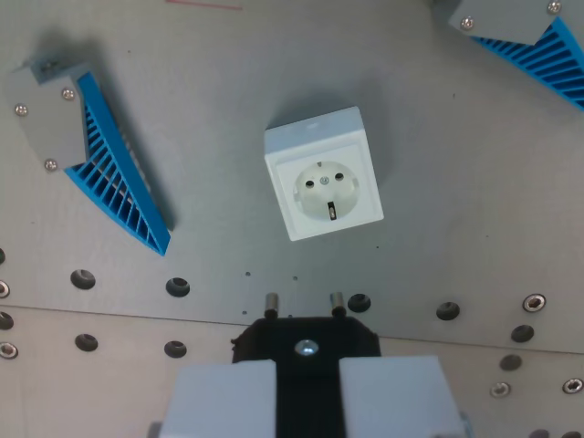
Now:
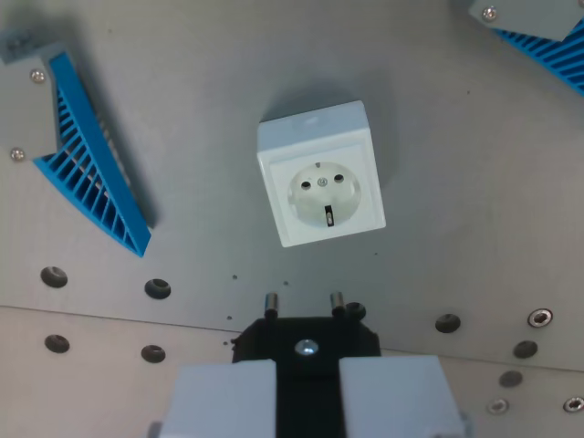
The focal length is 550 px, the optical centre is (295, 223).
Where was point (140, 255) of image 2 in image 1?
[162, 254]
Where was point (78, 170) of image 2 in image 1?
[103, 178]
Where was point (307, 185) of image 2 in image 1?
[311, 184]
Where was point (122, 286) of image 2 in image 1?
[145, 286]
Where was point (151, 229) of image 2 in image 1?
[171, 231]
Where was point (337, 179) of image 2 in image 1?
[337, 177]
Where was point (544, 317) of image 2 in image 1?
[538, 302]
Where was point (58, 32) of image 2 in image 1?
[84, 55]
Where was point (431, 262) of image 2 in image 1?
[429, 253]
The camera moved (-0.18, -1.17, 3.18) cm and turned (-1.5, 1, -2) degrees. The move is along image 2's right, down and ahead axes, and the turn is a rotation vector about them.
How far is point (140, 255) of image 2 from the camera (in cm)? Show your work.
Same point in image 1: (162, 254)
Lens distortion: small
Corrected for the turn = (162, 254) rotated by (1.5, -1, 2) degrees = (151, 235)
Disparity in y = 235 - 255 = -20 px
Pixels from centre = 235 - 223 = 12 px
Depth = (focal length * move down - pixels from centre * move ahead) / disparity = (550 * (-1.17) - 12 * 3.18) / (-20) = (-643.5 - 38.16) / (-20) = -681.66 / (-20) = 34.1 cm
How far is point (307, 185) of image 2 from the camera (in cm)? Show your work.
Same point in image 1: (311, 184)
Lens distortion: small
Corrected for the turn = (311, 184) rotated by (1.5, -1, 2) degrees = (303, 170)
Disparity in y = 170 - 185 = -15 px
Pixels from centre = 170 - 223 = -53 px
Depth = (focal length * move down - pixels from centre * move ahead) / disparity = (550 * (-1.17) - (-53) * 3.18) / (-15) = (-643.5 - (-168.54)) / (-15) = -474.96 / (-15) = 31.7 cm
